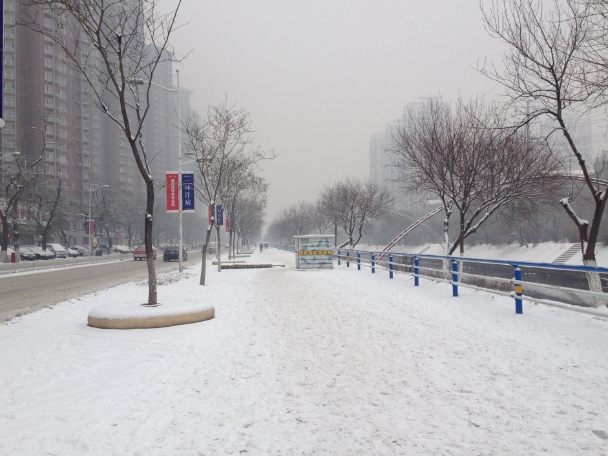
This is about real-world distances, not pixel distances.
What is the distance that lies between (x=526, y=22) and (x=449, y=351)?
9.92 m

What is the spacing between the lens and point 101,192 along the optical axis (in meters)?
69.7

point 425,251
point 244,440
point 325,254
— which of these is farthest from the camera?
point 425,251

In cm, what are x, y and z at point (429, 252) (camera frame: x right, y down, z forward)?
(1880, 365, 6399)

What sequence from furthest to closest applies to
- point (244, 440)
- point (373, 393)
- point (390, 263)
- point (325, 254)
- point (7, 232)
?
point (7, 232) → point (325, 254) → point (390, 263) → point (373, 393) → point (244, 440)

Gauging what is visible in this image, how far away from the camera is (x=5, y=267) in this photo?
32471mm

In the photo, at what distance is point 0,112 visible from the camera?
7869mm

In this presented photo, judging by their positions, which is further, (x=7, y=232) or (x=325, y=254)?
(x=7, y=232)

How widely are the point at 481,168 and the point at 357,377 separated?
1553cm

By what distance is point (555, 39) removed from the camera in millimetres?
11345

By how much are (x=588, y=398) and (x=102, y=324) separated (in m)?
8.01

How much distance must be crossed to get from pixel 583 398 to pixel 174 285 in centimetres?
1572

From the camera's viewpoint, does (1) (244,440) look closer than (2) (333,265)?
Yes

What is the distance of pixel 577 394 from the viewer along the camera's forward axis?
4.62 meters

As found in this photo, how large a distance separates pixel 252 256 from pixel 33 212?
26620mm

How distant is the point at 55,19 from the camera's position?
32.9 ft

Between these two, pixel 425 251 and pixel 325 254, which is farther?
pixel 425 251

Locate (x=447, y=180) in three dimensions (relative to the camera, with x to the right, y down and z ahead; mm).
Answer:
(6759, -2230, 20152)

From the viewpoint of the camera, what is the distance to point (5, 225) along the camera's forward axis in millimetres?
39811

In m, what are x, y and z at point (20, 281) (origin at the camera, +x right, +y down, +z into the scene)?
(-14.34, 2.74, 21.54)

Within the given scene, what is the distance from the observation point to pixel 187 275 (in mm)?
22928

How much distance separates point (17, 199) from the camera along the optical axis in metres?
44.7

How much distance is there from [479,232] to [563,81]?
177 ft
